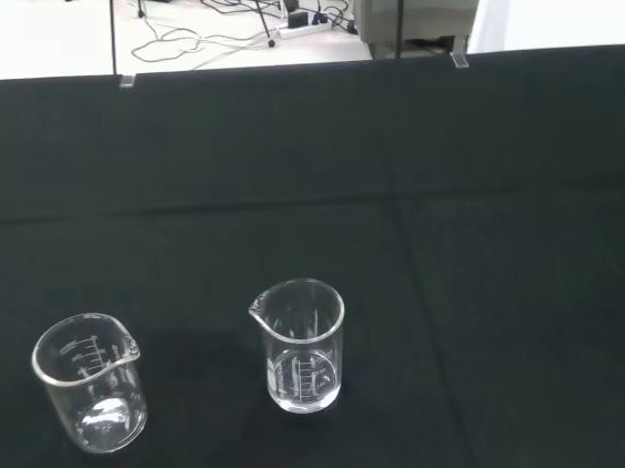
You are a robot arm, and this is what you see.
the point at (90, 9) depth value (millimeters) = 2801
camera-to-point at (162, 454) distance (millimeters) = 544
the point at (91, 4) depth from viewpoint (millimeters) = 2830
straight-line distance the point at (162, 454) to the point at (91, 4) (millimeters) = 2668
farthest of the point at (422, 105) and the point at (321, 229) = point at (422, 105)
